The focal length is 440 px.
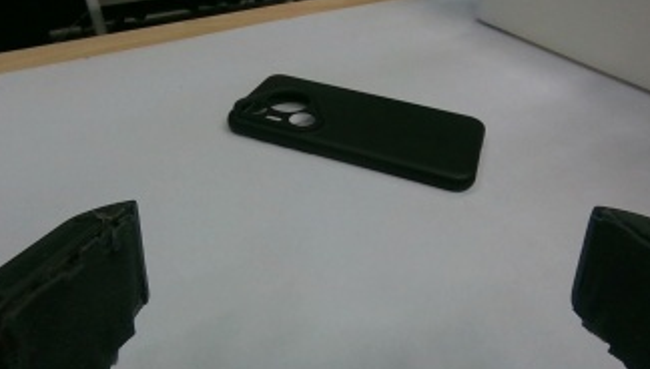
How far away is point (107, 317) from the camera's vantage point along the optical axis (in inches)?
2.97

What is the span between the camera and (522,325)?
0.188m

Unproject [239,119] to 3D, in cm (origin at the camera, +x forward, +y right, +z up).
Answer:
(28.6, -5.6, 4.2)

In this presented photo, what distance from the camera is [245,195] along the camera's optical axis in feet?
0.799

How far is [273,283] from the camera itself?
0.198m

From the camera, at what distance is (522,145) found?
0.978ft

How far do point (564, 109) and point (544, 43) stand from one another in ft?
0.372

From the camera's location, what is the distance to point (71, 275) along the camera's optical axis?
6.7 cm

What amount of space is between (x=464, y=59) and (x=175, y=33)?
0.298m

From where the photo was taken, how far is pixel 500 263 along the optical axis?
21.5 centimetres

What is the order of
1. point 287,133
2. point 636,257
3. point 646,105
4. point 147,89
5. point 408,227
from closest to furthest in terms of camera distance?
point 636,257 < point 408,227 < point 287,133 < point 147,89 < point 646,105

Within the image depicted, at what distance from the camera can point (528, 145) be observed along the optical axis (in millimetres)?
299

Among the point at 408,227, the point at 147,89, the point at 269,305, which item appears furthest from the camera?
the point at 147,89

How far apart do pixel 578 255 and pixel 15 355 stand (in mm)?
239

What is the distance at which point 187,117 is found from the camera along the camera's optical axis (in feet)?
0.994

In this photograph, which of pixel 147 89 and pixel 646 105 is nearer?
pixel 147 89

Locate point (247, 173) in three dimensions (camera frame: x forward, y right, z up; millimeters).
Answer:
(258, -46, 6)

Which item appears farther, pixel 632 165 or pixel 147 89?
pixel 147 89

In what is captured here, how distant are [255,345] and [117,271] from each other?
0.108m

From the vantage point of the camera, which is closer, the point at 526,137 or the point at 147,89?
the point at 526,137

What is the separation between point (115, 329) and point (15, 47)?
1841 mm

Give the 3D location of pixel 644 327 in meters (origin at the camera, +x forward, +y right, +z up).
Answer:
(0.065, 0.048, -0.022)

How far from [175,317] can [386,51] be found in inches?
12.34
